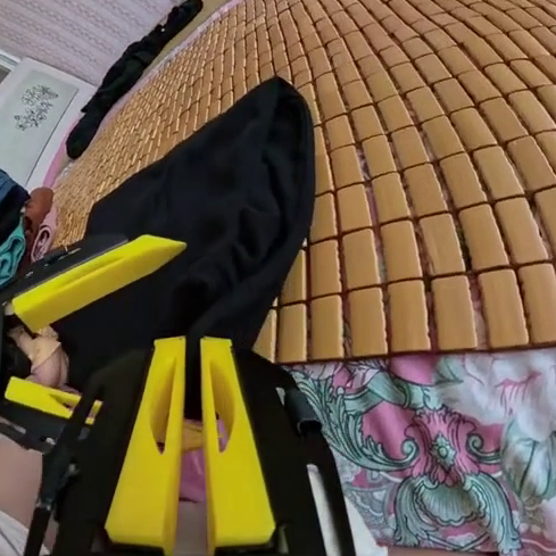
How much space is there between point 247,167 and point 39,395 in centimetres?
18.9

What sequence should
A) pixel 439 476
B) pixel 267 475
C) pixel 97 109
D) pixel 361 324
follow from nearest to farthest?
pixel 267 475
pixel 439 476
pixel 361 324
pixel 97 109

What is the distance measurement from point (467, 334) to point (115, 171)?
1.849 feet

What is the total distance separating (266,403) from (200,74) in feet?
1.689

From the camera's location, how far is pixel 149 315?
0.231m

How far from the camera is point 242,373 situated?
95mm

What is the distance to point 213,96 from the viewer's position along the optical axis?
385mm

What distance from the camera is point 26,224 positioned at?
57.7 centimetres

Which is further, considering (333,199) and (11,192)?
(11,192)

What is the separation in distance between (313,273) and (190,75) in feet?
1.559

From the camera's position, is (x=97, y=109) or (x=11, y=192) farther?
(x=97, y=109)

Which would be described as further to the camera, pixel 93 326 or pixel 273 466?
pixel 93 326

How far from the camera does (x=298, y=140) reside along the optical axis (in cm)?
21.9

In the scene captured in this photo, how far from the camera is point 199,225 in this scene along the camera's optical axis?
0.232m

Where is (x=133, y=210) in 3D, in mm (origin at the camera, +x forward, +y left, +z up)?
(311, 148, 76)

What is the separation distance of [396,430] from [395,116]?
182 mm

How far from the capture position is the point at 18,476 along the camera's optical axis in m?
0.281

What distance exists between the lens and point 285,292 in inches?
7.29

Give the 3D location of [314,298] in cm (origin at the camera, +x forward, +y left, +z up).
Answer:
(17.3, -2.0, -1.1)

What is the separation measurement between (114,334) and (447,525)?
0.274 meters

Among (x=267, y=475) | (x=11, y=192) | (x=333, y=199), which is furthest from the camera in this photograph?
(x=11, y=192)

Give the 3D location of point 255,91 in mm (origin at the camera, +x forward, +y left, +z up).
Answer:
(249, 11, 156)

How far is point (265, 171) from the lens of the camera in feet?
0.702
